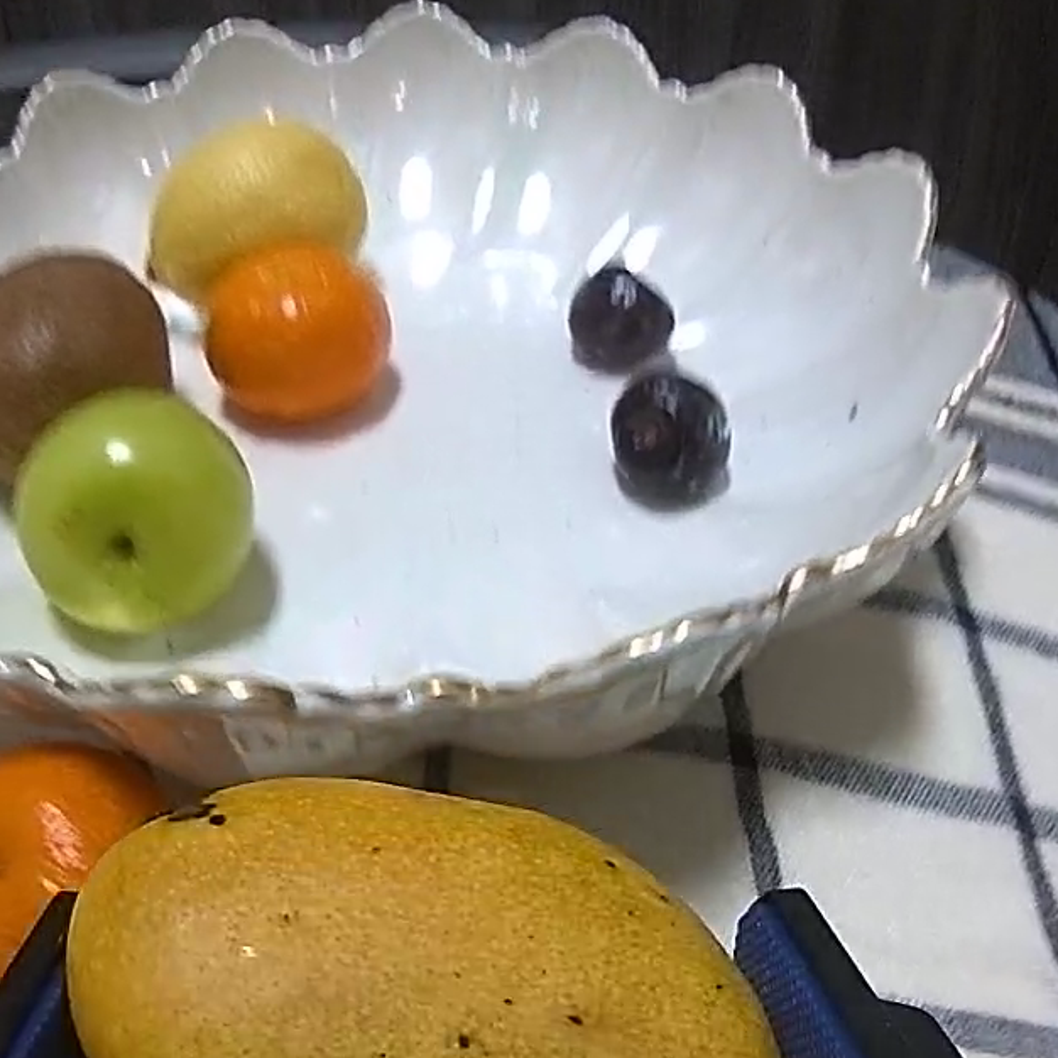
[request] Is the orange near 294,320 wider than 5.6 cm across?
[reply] no
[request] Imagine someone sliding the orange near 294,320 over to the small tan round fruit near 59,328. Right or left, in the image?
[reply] left
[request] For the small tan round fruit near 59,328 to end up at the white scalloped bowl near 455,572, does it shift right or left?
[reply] right
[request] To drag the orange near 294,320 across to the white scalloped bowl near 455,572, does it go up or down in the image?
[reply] down
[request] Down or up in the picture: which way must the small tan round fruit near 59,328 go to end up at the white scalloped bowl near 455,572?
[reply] down
